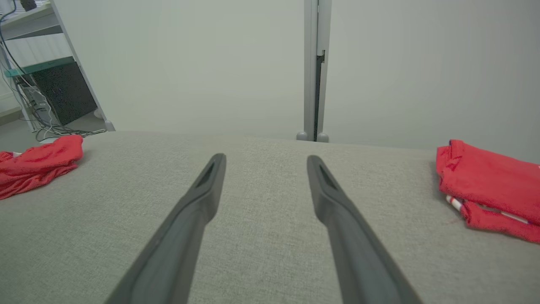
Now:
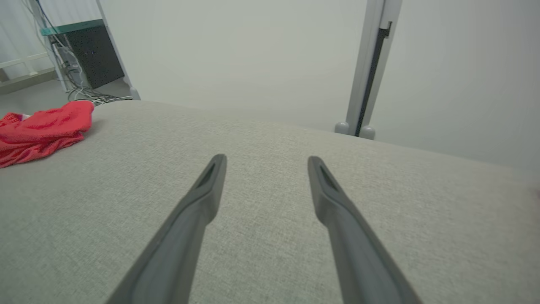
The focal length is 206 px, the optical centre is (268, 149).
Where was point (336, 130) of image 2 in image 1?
[297, 138]
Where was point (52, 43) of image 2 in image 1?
[17, 83]
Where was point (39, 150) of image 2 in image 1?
[39, 179]
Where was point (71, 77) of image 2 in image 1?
[38, 116]
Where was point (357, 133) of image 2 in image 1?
[315, 139]
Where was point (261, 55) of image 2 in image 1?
[226, 83]
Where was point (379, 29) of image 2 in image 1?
[317, 56]
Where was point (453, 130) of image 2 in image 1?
[387, 129]
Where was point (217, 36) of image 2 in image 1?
[187, 70]
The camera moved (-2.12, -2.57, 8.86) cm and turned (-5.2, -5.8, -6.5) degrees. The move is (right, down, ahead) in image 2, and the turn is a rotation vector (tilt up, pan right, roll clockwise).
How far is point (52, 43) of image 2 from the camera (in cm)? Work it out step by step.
In image 1: (17, 83)
Lens distortion: too large to triangulate
Estimated depth ≈ 150.0 cm
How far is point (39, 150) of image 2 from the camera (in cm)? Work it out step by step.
In image 1: (39, 179)
Lens distortion: too large to triangulate
Estimated depth ≈ 29.8 cm
